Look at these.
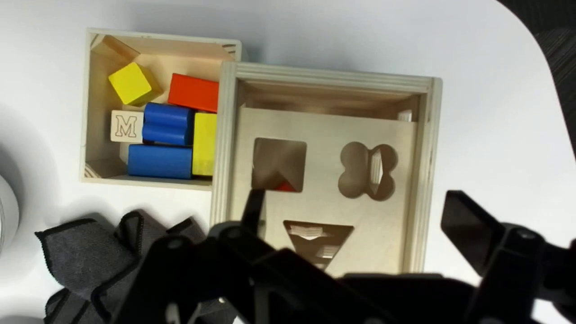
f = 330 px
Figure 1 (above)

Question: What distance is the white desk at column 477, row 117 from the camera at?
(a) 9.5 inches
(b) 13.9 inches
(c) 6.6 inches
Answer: (b)

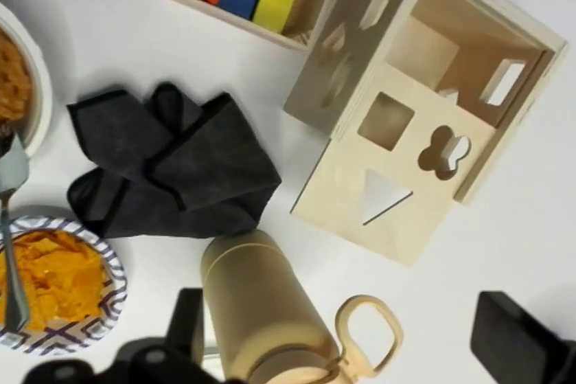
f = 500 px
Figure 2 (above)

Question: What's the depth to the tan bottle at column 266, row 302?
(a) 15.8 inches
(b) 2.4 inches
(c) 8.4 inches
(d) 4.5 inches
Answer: (a)

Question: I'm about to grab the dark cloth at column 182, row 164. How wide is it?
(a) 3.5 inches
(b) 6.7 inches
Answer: (b)

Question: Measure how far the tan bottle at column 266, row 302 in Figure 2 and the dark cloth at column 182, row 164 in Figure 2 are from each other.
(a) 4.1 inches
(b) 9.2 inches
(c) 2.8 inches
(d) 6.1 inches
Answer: (d)

